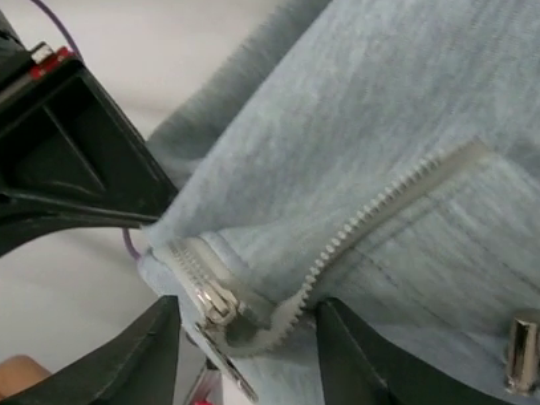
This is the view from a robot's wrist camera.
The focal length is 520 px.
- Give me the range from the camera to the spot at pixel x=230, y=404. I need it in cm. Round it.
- 82 cm
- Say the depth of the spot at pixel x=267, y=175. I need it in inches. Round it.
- 7 in
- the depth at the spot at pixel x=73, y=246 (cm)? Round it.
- 115 cm
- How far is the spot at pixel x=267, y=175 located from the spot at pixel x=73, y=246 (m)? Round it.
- 1.08 m
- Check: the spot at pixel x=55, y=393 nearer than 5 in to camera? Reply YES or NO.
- YES
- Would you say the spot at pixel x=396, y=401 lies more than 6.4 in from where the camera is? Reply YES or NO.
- NO
